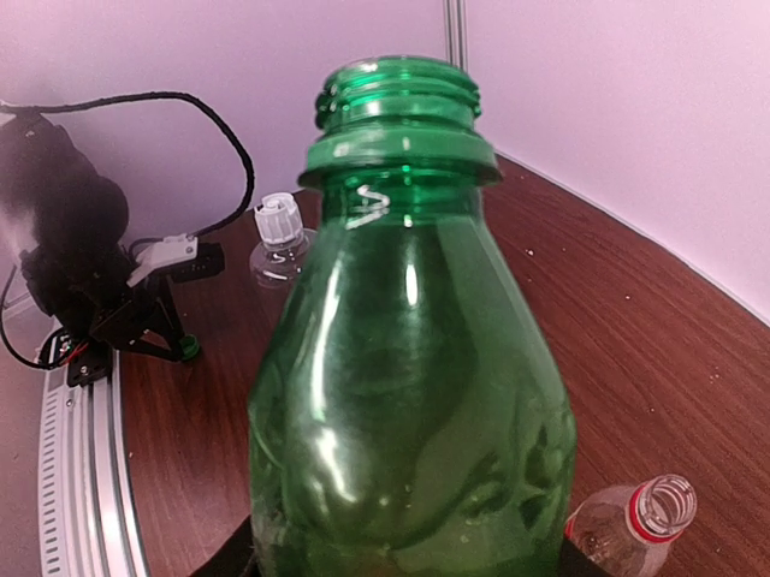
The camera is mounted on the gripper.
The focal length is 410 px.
- To touch the green bottle at column 410, row 415, would the camera have to travel farther than the white cap at column 279, row 219 is from it?
(A) yes
(B) no
- (B)
- If you extend the line from the green bottle at column 410, row 415 through the white cap at column 279, row 219 beyond the white cap at column 279, row 219, does it keep heading right or left horizontally?
(A) left
(B) right
- (A)
- If the green bottle at column 410, row 415 were moved halfway toward the white cap at column 279, row 219, would it then be right of the white cap at column 279, row 219 in the camera's view?
(A) yes
(B) no
- (A)
- In a depth image where larger numbers mean farther from the camera, which would have the smaller value, the white cap at column 279, row 219 or the green bottle at column 410, row 415?
(A) the white cap
(B) the green bottle
- (B)
